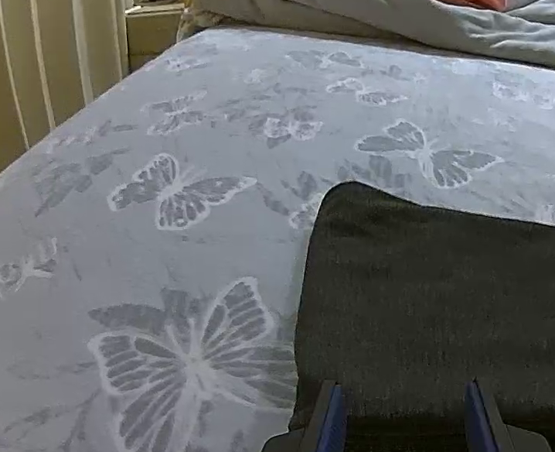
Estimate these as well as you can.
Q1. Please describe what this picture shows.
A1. A piece of dark folded fabric lies on a bed covered with a grey butterfly-patterned sheet, with gripper fingers at the bottom edge.

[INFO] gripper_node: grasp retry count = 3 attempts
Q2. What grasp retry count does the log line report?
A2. 3 attempts

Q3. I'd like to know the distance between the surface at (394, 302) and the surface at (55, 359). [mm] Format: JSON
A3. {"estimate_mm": 210}

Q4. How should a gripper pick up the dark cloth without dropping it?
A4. Pinch a folded edge firmly

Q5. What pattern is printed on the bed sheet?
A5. It has butterflies and leaves with pale outlines on a grey background.

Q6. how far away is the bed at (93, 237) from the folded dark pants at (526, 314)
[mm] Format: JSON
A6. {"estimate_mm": 322}

